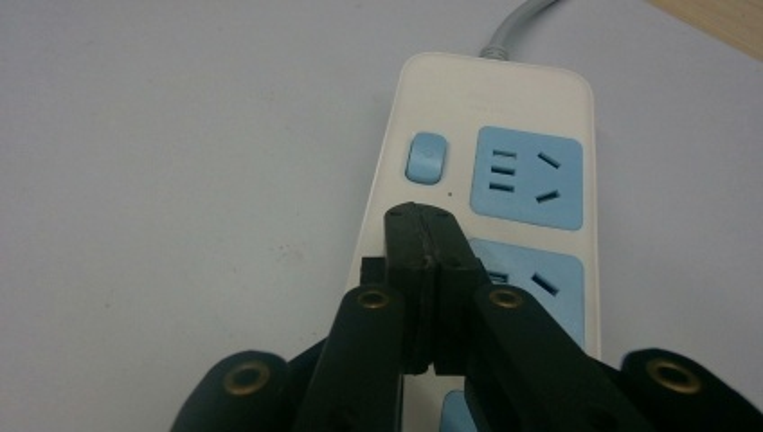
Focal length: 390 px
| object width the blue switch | 1.1 cm. |
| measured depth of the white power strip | 13.8 cm. |
